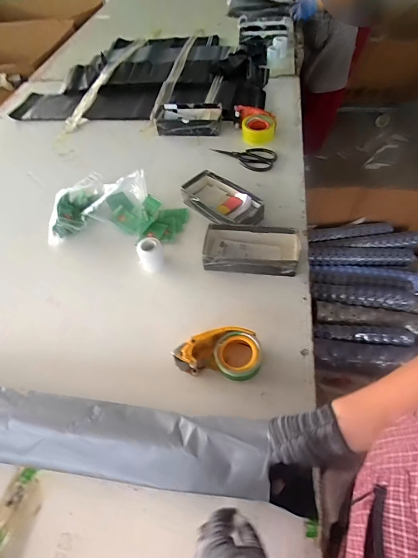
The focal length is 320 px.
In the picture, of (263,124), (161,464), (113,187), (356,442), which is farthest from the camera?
(263,124)

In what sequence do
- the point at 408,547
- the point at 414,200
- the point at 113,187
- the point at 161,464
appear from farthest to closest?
1. the point at 414,200
2. the point at 113,187
3. the point at 161,464
4. the point at 408,547

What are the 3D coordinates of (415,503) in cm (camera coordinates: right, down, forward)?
(15.8, 17.1, 24.6)

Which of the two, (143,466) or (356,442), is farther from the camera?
(143,466)

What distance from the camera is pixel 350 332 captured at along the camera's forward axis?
108.9cm

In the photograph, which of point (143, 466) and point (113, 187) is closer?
point (143, 466)

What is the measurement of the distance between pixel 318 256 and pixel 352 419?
37.43 inches

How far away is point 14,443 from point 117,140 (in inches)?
41.79

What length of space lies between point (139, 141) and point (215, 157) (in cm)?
33.3

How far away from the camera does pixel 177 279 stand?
0.776m

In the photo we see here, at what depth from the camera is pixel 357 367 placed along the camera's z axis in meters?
1.043

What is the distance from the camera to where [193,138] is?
1141 millimetres

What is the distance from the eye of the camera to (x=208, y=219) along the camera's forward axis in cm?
87.0

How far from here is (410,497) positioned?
9.94 inches

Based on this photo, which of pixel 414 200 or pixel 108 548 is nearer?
pixel 108 548

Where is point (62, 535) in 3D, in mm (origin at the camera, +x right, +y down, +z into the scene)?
(-220, 383, 483)

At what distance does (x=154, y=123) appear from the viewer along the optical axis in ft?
3.721

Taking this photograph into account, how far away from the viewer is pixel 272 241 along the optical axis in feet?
2.626

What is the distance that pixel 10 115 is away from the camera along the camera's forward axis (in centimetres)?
135.6

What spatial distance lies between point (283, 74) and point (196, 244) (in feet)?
3.647

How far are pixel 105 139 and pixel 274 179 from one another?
0.672 m

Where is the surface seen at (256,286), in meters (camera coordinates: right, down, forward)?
(0.108, 0.018, 0.735)

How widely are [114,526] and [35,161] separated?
1.072 metres
